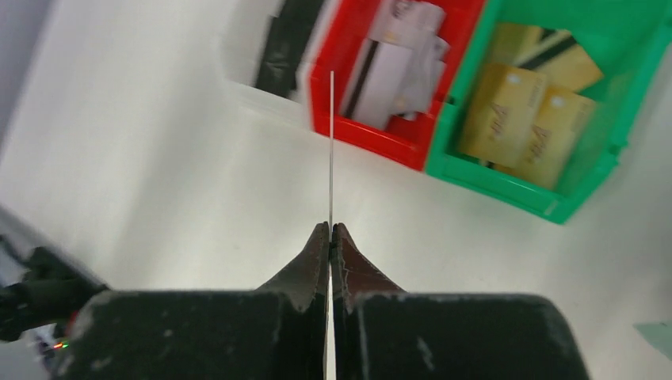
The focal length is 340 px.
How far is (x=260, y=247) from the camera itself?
0.399 metres

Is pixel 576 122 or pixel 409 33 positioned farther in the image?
pixel 409 33

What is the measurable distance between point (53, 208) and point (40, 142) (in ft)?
0.375

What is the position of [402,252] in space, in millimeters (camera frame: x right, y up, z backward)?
(68, -62, -344)

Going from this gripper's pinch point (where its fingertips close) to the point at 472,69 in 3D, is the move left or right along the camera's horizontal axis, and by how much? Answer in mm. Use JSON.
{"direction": "right", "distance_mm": 108}

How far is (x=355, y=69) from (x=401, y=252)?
0.640 feet

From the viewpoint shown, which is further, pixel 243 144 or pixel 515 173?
pixel 243 144

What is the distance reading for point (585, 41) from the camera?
11.55 inches

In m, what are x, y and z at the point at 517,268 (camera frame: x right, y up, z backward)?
(0.166, -0.070, -0.309)

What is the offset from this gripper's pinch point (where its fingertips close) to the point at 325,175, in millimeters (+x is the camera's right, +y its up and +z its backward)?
(-8, 34, -229)

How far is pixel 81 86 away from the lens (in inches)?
20.73

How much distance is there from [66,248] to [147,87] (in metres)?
0.273

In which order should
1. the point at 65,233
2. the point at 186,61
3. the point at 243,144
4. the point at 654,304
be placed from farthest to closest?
1. the point at 65,233
2. the point at 186,61
3. the point at 243,144
4. the point at 654,304

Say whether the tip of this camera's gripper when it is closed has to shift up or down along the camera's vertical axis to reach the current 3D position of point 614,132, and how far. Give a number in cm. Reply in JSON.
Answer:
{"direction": "up", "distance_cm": 5.6}

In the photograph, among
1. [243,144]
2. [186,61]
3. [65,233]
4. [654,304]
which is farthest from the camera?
[65,233]

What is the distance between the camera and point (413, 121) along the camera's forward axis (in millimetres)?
344

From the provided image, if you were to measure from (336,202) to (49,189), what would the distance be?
0.480 metres

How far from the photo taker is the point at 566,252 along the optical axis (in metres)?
0.297

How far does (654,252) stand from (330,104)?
0.990 feet

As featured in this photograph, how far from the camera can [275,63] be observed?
39.5 centimetres

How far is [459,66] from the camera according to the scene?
0.266 m

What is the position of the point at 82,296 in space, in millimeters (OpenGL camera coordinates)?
(-355, -148, -477)

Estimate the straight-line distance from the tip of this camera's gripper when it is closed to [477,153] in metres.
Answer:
0.220

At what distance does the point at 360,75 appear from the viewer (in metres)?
0.354

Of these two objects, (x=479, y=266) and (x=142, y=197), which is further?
(x=142, y=197)

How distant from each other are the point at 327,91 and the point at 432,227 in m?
0.167

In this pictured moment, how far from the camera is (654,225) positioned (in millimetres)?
278
